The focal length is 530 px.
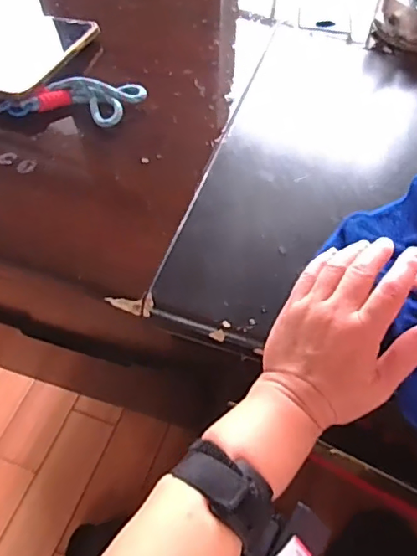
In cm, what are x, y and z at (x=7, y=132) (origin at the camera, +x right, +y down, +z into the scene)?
(-20.4, -15.1, 53.7)

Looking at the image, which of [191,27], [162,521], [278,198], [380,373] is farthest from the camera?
[191,27]

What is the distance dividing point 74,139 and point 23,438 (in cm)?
77.0

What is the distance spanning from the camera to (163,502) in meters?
0.33

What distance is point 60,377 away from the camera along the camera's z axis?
3.601ft

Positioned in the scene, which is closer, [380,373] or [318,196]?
[380,373]

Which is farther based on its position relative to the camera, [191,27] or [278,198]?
[191,27]

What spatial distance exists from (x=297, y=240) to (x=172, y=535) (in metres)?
0.26

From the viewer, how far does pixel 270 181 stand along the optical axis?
50.8cm

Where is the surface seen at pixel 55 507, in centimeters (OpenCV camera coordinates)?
(-28.0, 42.0, 104.5)

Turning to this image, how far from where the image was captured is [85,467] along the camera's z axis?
1080 mm

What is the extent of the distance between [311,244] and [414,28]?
0.36 meters

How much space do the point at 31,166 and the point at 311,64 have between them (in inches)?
17.62

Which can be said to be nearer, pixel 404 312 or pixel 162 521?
pixel 162 521

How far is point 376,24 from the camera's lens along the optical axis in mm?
656

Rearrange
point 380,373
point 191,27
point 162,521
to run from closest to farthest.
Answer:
point 162,521 → point 380,373 → point 191,27

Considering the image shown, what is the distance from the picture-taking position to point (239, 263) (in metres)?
0.46

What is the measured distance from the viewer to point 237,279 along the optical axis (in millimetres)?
446

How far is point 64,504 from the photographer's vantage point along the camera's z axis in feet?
3.43

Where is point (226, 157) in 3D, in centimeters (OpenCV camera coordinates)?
(1.9, -12.4, 52.1)

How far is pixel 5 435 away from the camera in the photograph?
1112 mm

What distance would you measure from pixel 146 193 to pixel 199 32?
689 millimetres

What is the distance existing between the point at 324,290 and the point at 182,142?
243 millimetres
